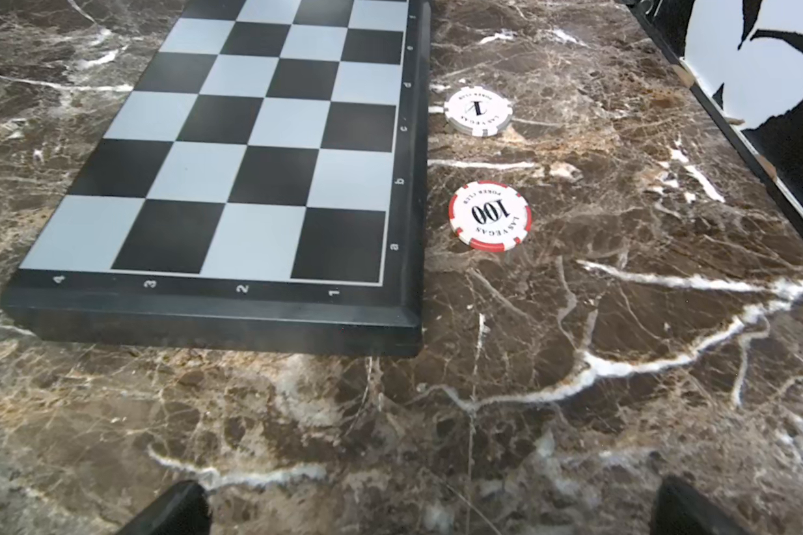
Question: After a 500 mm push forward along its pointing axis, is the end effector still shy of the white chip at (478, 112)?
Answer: No

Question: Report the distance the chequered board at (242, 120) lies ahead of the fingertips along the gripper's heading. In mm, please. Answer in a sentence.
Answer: Ignoring sideways offset, the chequered board is ahead of the fingertips along the approach axis by 139 mm.

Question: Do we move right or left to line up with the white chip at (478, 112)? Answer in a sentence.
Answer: In this image, the white chip at (478, 112) sits on the gripper's right.

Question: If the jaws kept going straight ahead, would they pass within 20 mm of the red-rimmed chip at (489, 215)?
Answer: No

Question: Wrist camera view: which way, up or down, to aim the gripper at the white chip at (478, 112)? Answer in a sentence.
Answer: Per the wrist feed, pointing the jaws at the white chip at (478, 112) needs a move up.

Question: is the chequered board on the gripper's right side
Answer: No

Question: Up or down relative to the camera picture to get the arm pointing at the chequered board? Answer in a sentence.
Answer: For the jaws to point directly at the chequered board, the camera frame direction is up.

